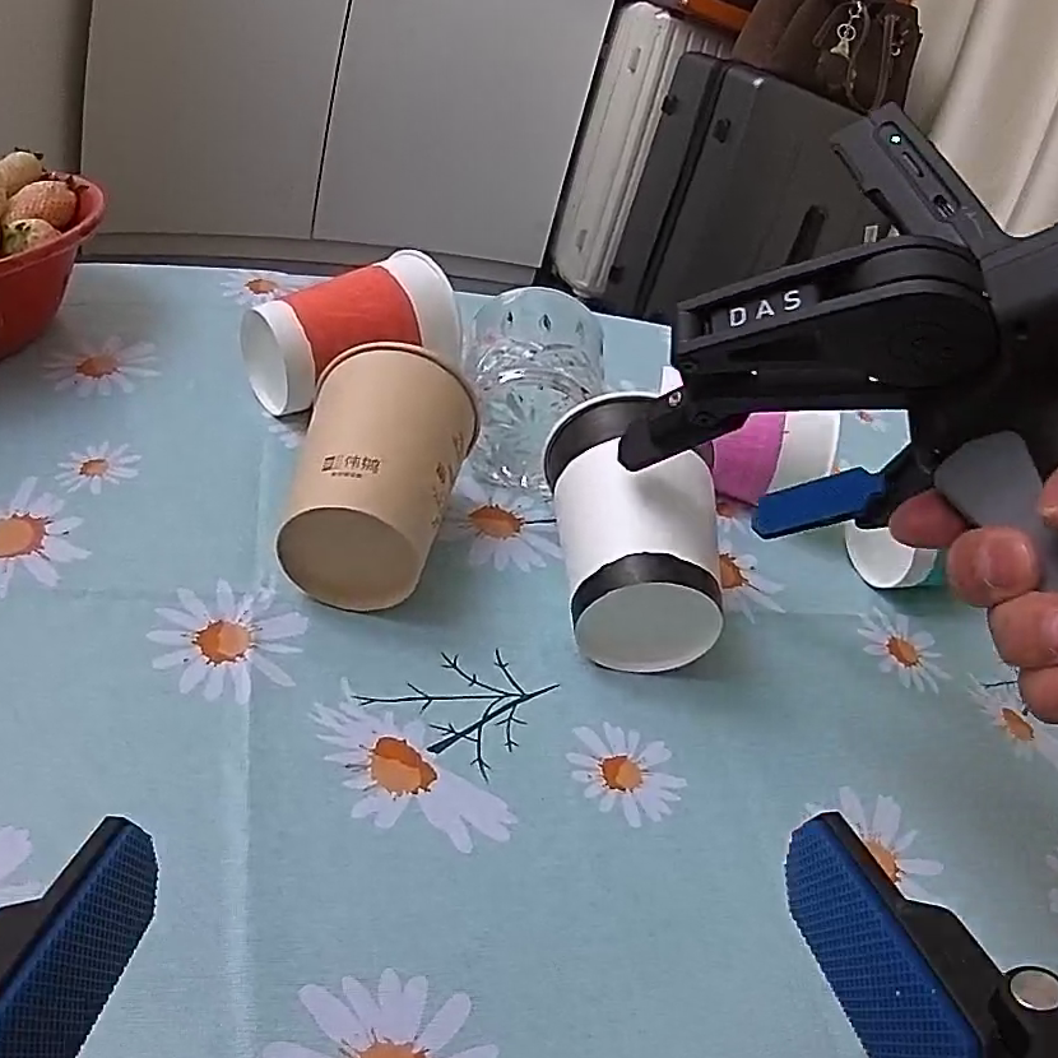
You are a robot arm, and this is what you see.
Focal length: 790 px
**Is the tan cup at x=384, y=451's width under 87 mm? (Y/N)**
Y

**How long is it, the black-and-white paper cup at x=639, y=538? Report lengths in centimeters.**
11.0 cm

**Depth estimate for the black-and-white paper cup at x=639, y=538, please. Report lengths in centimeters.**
26.9 cm

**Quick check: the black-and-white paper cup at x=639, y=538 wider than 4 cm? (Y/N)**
Y

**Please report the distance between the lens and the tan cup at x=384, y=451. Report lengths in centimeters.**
26.6 cm

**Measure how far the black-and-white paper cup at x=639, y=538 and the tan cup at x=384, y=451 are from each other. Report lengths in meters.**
0.093 m

